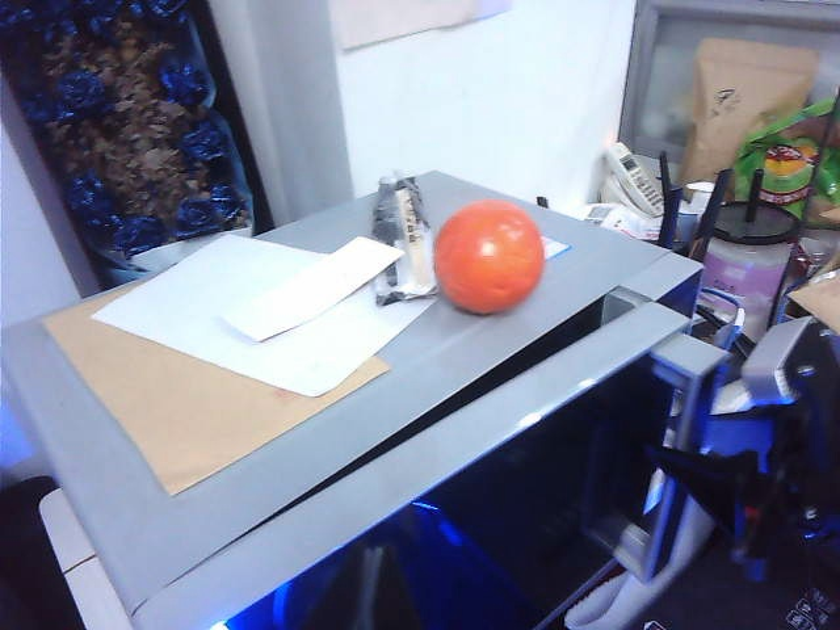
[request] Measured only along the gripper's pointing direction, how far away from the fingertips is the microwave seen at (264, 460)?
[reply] 6.9 inches from the fingertips.
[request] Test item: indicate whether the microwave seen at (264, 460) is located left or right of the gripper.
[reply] Left, that's it.
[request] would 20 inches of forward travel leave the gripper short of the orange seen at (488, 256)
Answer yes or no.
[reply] no
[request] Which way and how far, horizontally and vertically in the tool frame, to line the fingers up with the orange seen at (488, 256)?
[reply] The in-plane displacement from the gripper axis to the orange seen at (488, 256) amounts to 1.7 inches right and 2.8 inches down.
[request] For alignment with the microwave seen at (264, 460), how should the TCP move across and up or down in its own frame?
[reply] The gripper should go 3.2 inches left and 5.6 inches down.
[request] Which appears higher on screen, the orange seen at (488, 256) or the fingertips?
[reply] The orange seen at (488, 256) is higher in the 2D image.
